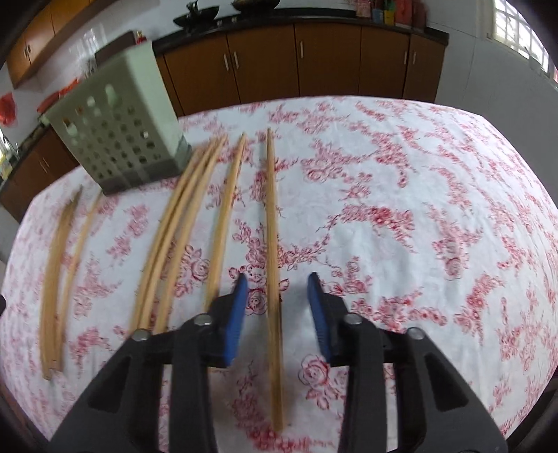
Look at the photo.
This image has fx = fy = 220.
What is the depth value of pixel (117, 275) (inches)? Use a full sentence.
The camera's distance to pixel (117, 275) comes out to 5.6 inches.
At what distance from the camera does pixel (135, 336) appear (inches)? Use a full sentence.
Measured from the camera, pixel (135, 336) is 2.5 inches away.
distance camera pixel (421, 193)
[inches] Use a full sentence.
Pixel (421, 193) lies at roughly 6.3 inches from the camera.
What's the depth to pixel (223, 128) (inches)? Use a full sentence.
The range from the camera to pixel (223, 128) is 9.7 inches.
